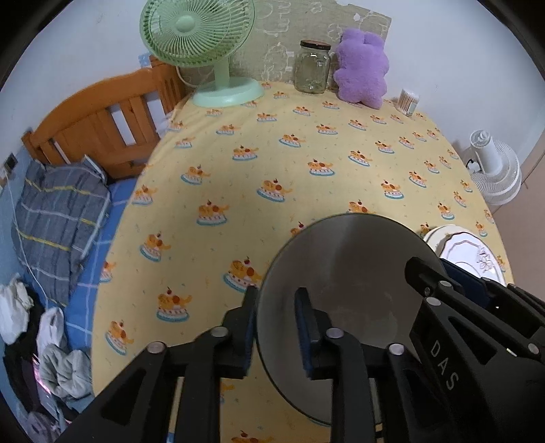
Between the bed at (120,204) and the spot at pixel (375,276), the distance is 79.7 centimetres.
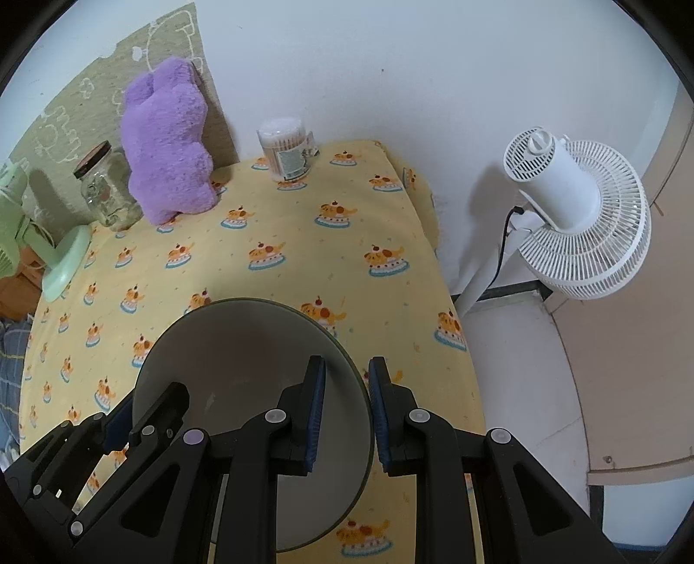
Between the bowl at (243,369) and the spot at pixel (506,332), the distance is 105.6 centimetres.
